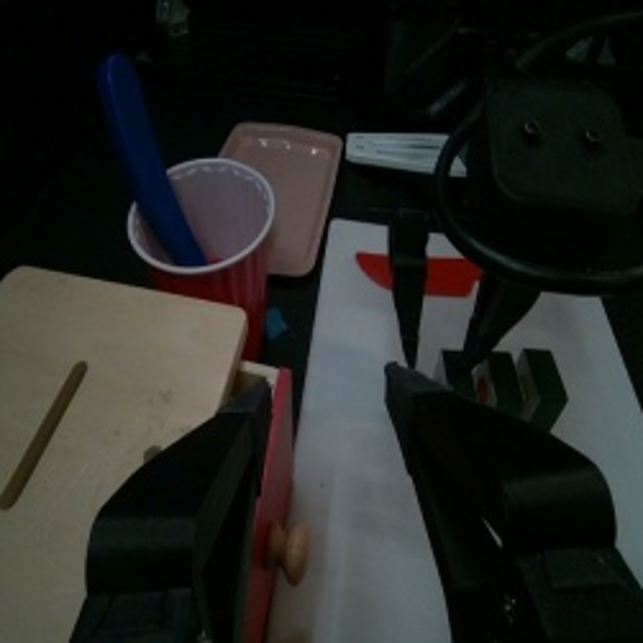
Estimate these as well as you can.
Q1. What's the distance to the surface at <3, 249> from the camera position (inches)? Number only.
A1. 15.8

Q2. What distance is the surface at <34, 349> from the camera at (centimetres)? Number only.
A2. 19.6

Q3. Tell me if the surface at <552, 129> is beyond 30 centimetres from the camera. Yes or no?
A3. no

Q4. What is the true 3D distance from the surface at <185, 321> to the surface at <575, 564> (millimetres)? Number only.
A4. 183

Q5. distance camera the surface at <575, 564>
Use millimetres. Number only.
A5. 69

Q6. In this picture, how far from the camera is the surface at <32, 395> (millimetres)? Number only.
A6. 182

